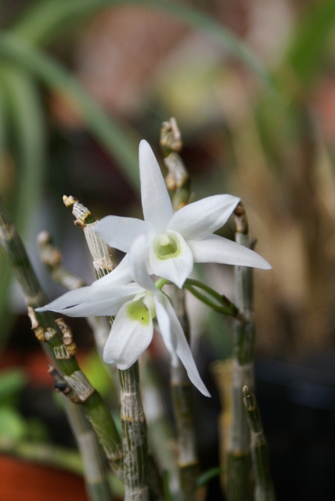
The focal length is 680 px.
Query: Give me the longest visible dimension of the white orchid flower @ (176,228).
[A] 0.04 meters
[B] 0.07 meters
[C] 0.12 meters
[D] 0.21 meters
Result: [A] 0.04 meters
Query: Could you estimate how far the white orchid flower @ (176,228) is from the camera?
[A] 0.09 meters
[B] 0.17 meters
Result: [B] 0.17 meters
